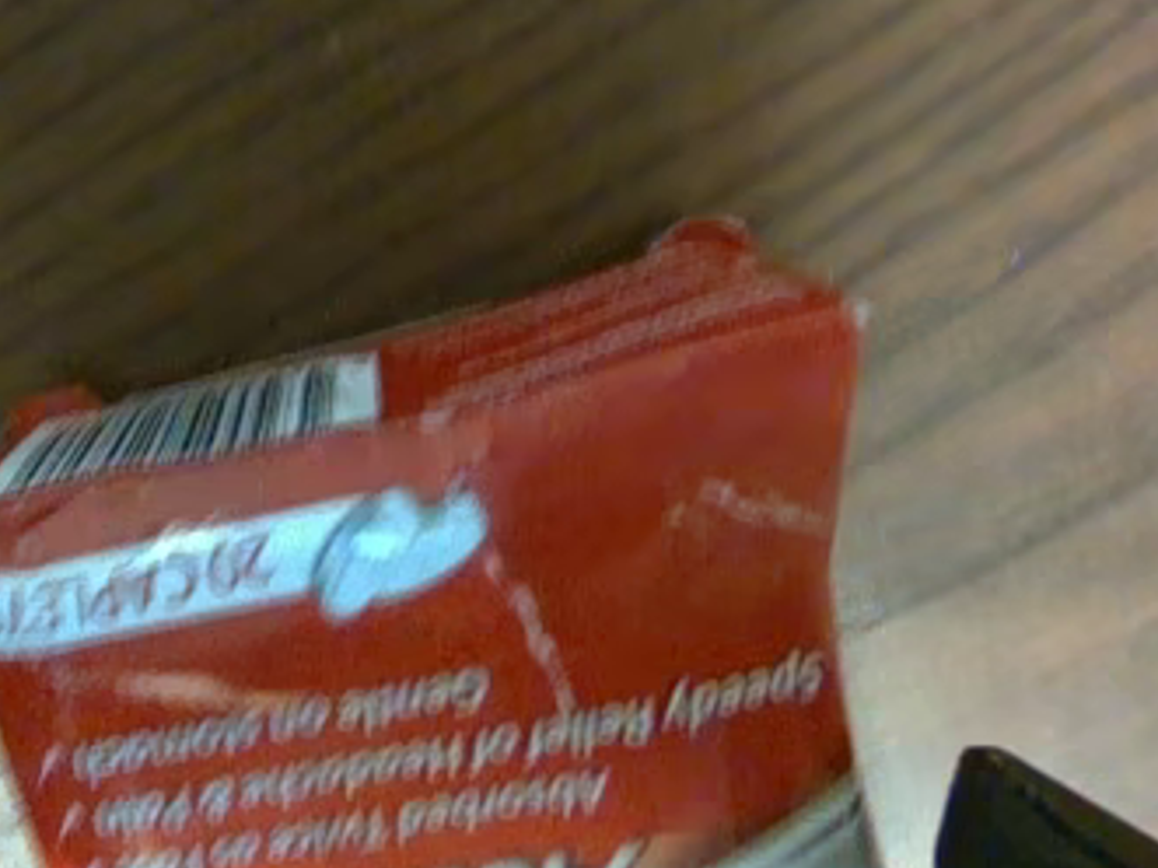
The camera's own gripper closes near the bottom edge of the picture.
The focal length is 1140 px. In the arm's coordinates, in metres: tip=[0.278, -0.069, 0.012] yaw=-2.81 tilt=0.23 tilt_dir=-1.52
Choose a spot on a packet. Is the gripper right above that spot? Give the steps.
Packet: at (386, 600)
Spot straight below the gripper: (424, 835)
Offset right in the image ≈ -0.003 m
Offset up in the image ≈ 0.026 m
Image right, in the arm's axes = (cos(yaw), sin(yaw)) = (cos(-2.81), sin(-2.81)) = (-0.946, -0.326)
Image up, in the arm's axes = (-sin(yaw), cos(yaw)) = (0.326, -0.946)
Move = offset right × image right + offset up × image up = -0.003 × (-0.946, -0.326) + 0.026 × (0.326, -0.946) = (0.011, -0.024) m
Goal = tip + move = (0.278, -0.069) + (0.011, -0.024) = (0.289, -0.093) m
Distance to move = √(0.011² + (-0.024)²) = 0.026 m
Lined up (within 0.02 m)? 0.026 ≥ 0.02, so no
